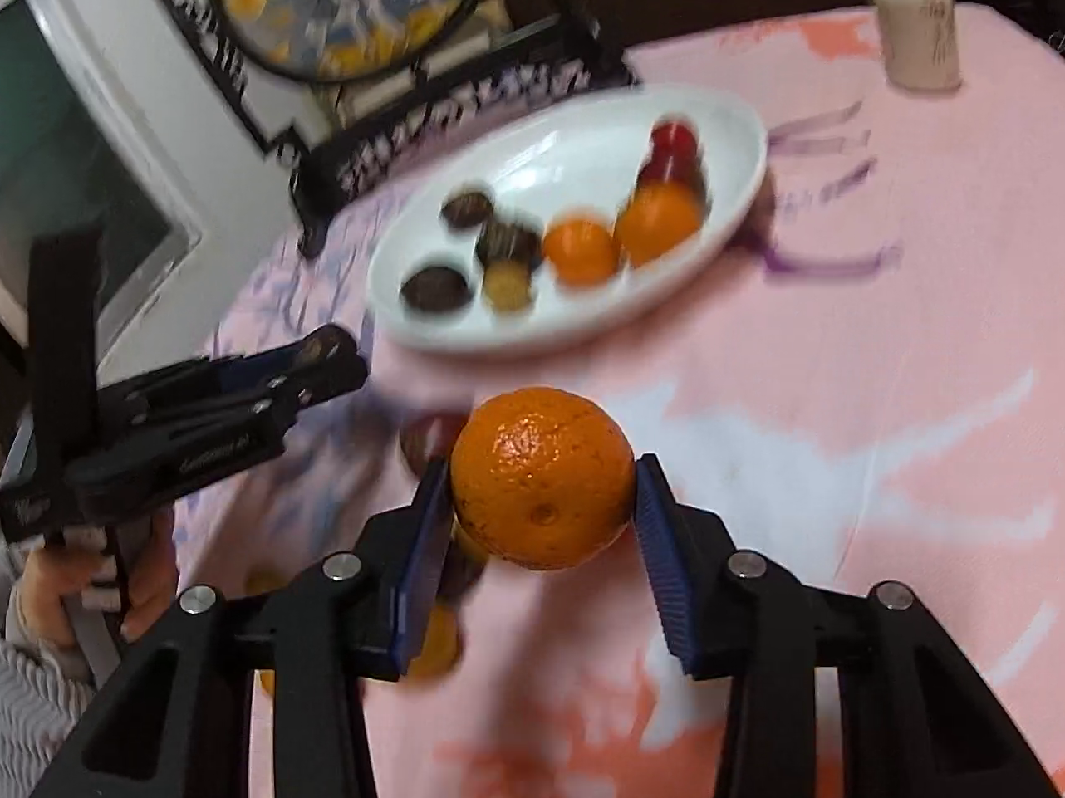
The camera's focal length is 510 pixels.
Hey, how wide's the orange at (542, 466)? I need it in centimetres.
4.3 cm

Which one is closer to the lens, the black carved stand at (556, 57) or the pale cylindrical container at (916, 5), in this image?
The pale cylindrical container

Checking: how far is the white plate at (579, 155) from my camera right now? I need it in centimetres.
36.5 cm

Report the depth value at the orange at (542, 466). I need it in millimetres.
109 mm

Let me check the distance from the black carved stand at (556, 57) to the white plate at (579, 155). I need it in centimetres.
17.3 cm

